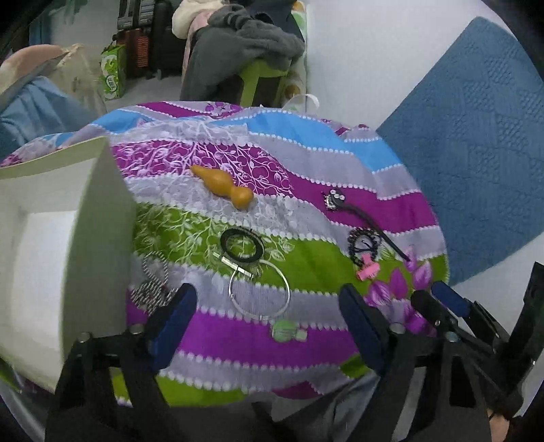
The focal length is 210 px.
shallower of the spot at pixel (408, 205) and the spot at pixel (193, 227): the spot at pixel (193, 227)
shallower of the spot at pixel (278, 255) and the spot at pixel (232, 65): the spot at pixel (278, 255)
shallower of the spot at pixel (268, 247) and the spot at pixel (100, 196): the spot at pixel (100, 196)
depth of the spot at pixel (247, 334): 18.4 cm
